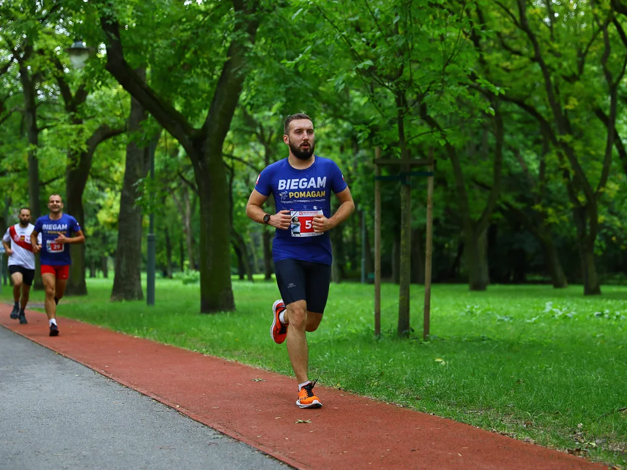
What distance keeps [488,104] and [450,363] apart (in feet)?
13.2

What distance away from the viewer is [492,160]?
1369 inches

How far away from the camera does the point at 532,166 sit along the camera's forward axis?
3941cm

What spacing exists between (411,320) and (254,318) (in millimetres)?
2972

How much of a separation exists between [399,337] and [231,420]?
527cm

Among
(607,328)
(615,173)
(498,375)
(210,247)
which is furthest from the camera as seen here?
(615,173)

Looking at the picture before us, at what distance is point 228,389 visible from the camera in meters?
7.39

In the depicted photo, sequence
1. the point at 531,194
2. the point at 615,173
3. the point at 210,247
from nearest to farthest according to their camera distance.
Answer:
the point at 210,247 → the point at 615,173 → the point at 531,194

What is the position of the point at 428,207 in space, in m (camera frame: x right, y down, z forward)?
(1.52, -0.37, 10.79)

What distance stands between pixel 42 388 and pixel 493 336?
6.67m

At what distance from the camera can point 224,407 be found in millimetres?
6494

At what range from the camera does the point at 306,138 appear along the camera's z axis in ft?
21.3

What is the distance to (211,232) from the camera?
1649 centimetres

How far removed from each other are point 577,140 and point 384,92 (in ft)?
54.5

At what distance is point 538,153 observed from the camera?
3776 centimetres

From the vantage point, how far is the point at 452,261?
56.4 m

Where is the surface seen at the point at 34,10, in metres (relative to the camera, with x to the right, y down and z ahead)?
(-4.70, -3.79, 13.68)

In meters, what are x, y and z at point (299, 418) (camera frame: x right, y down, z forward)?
(-0.10, 1.36, 6.01)

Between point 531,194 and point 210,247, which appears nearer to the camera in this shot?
point 210,247

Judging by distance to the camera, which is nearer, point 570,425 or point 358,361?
point 570,425

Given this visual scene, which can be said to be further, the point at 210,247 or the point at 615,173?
the point at 615,173

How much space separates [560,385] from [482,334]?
4829 mm

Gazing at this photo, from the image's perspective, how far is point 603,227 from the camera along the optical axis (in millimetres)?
48864
